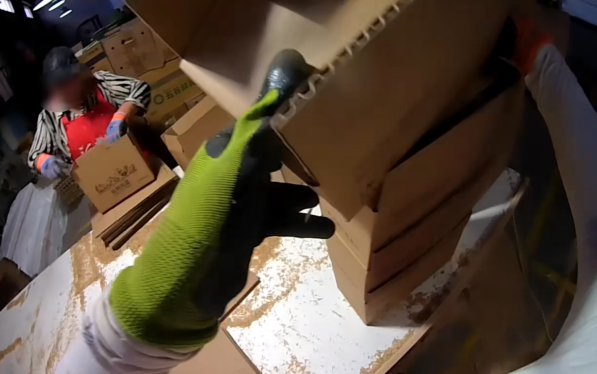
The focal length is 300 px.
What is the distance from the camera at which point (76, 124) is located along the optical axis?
104.1 cm

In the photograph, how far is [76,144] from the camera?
1067mm

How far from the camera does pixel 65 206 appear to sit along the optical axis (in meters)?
3.14

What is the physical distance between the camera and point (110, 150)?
0.97m

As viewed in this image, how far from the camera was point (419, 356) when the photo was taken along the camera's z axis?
125.9 centimetres

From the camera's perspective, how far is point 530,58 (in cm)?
24.5

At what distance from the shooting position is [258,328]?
2.447ft

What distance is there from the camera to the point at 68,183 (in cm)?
295.6

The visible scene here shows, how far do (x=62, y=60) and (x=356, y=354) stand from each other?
57.34 inches

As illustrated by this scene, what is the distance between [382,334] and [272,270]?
377 mm

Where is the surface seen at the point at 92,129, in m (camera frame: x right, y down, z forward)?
(-0.939, -0.254, 1.098)

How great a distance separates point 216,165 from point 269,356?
724mm

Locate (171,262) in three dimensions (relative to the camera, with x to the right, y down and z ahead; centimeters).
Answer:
(-5.1, 3.1, 10.9)

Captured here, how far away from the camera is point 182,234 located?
109 mm

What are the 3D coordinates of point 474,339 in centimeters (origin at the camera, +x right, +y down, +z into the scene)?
(100.0, 88.0, 131.8)
